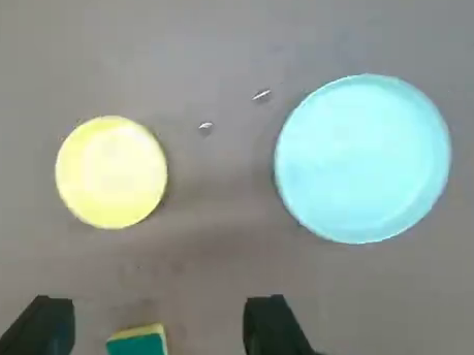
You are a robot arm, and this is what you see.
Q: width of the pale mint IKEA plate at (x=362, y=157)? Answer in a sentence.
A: The width across the pale mint IKEA plate at (x=362, y=157) works out to 186 mm.
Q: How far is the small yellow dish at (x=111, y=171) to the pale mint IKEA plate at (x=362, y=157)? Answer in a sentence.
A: The distance separating the small yellow dish at (x=111, y=171) and the pale mint IKEA plate at (x=362, y=157) is roughly 286 mm.
